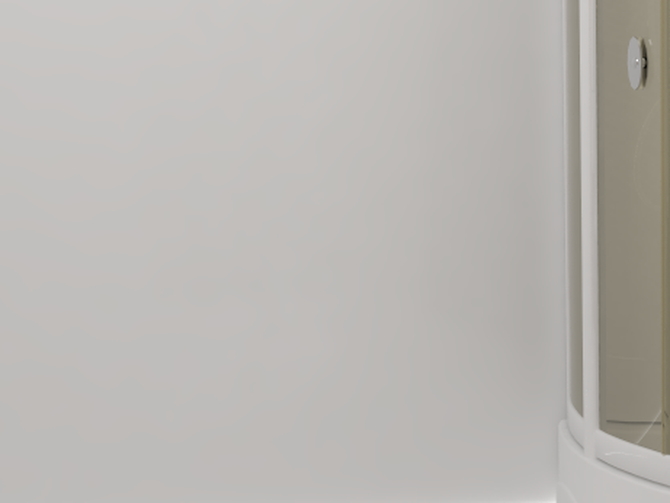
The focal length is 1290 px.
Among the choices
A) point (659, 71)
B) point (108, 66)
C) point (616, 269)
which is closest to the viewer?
point (659, 71)

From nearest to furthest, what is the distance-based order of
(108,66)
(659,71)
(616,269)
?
1. (659,71)
2. (616,269)
3. (108,66)

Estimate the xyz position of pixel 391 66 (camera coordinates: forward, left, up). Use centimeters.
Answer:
(314, -14, 45)

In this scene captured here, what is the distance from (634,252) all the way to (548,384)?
0.65m

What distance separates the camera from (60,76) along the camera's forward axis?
3087 millimetres

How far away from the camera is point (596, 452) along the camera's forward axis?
2.90 meters

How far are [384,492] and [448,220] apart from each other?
0.71 metres

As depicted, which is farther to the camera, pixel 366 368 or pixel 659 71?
pixel 366 368

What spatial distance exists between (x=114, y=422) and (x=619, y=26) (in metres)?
1.54

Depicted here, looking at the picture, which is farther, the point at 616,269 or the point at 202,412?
the point at 202,412

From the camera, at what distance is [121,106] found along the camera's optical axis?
311 centimetres

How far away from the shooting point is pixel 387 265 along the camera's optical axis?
3198mm

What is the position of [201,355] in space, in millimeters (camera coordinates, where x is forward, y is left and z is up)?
(3194, 330, -257)

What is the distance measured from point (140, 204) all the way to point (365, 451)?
836 millimetres

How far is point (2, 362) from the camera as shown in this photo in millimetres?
3161

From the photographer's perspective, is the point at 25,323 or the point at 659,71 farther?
the point at 25,323

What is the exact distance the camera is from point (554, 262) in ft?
10.6

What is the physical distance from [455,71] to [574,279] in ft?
1.92

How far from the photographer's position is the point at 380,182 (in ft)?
10.4

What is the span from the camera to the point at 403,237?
319 centimetres

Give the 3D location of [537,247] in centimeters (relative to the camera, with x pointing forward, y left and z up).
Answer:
(322, -51, 1)

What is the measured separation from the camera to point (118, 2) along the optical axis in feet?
10.1

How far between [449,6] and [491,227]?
0.55m
